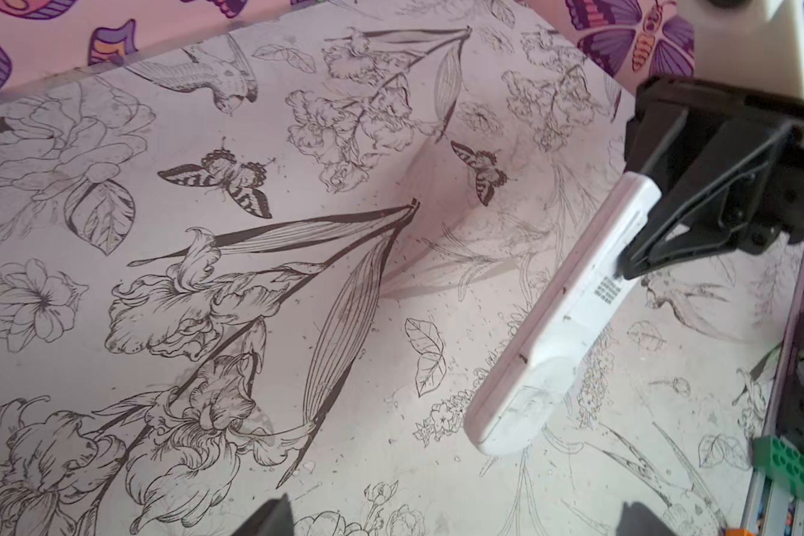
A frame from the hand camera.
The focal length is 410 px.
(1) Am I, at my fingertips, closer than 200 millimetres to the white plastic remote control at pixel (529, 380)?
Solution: Yes.
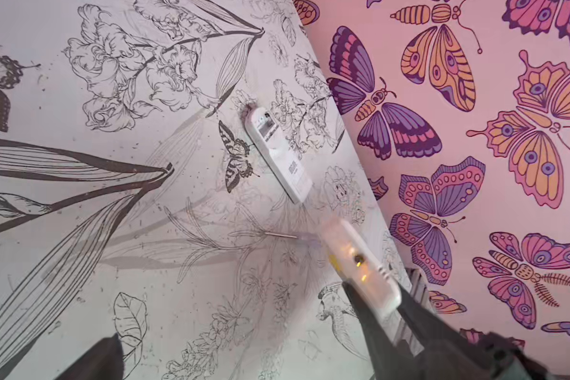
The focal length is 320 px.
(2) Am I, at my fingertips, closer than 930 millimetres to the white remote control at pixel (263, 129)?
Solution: Yes.
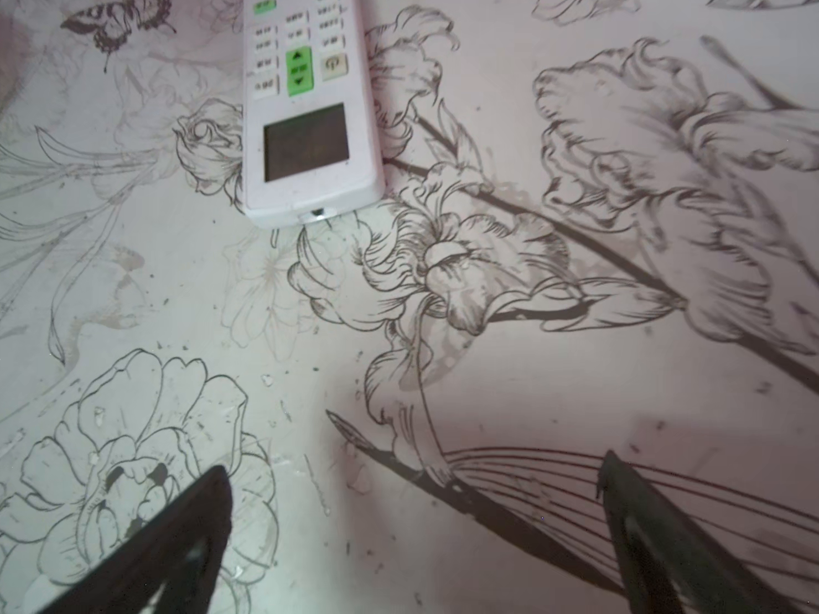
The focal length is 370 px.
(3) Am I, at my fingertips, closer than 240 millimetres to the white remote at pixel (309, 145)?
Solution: Yes.
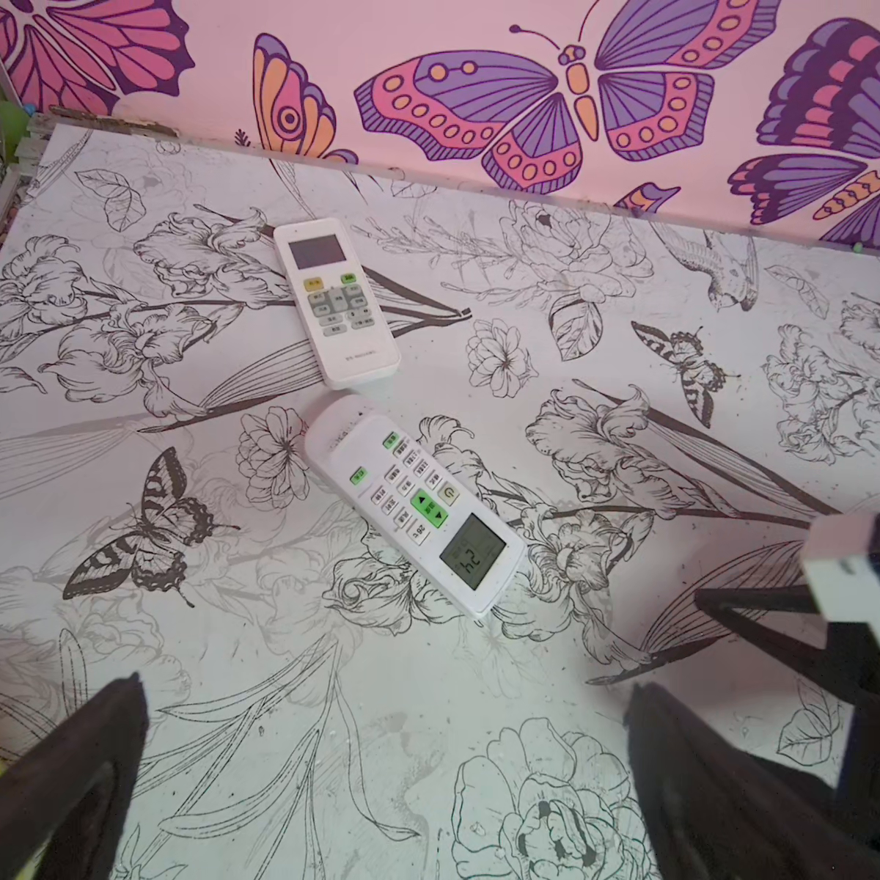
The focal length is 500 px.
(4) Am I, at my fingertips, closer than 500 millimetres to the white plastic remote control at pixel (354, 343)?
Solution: Yes.
